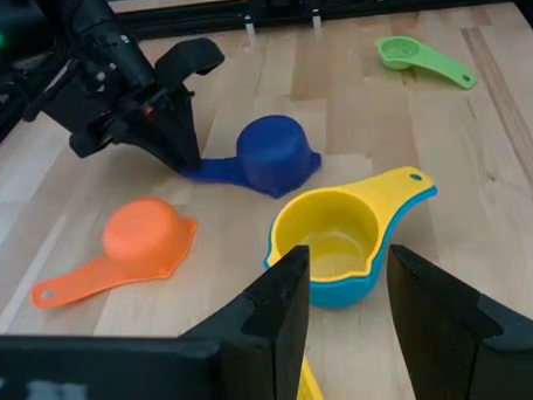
(1) Camera's view: is rightward or leftward the way to push the small green plastic measuring cup at column 403, row 53 so it ends up touching the orange cup at column 149, row 232?
Solution: Leftward.
(2) Taking max over x of the image's centre point and the small green plastic measuring cup at column 403, row 53, which would be picked, the centre or the object?
Solution: The object.
(3) In a nearest-first ordering of the orange cup at column 149, row 232 and the small green plastic measuring cup at column 403, row 53 by distance from the camera, would placing the small green plastic measuring cup at column 403, row 53 second be correct or wrong?
Solution: Correct.
(4) In a camera coordinate system whose z axis points into the scene, would the small green plastic measuring cup at column 403, row 53 sit at a lower z than the orange cup at column 149, row 232?
Solution: No.
